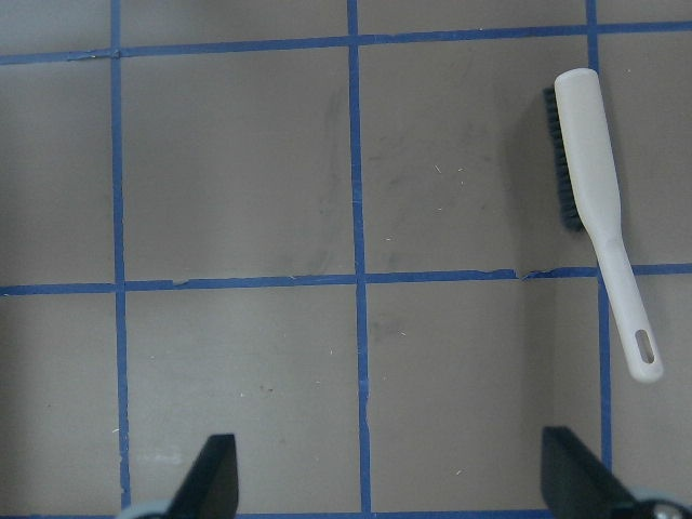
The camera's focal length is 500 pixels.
Quick question, how long is the brush handle at (638, 340) in centimetres?
12.0 cm
Please check if the brush handle at (638, 340)'s width goes beyond 5 cm. Yes or no?
no
